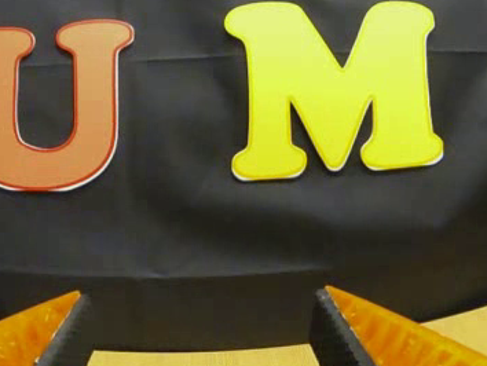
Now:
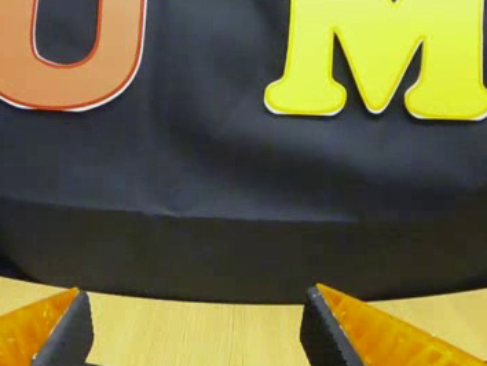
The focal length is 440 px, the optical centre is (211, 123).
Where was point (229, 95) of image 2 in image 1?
[199, 167]
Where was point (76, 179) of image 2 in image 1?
[66, 251]
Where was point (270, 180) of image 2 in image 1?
[247, 239]
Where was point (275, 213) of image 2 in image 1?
[256, 268]
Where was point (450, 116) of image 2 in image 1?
[405, 164]
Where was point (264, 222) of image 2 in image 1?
[246, 277]
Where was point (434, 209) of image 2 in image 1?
[401, 248]
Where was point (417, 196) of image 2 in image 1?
[384, 238]
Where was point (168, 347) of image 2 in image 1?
out of view
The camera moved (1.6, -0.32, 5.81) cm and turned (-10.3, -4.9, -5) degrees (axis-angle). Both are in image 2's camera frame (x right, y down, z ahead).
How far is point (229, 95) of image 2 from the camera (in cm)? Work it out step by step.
Same point in image 1: (199, 167)
Lens distortion: too large to triangulate
Depth by eye ~ 57.5 cm
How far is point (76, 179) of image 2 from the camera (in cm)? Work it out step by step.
Same point in image 1: (66, 251)
Lens distortion: too large to triangulate
Depth by eye ~ 60.2 cm
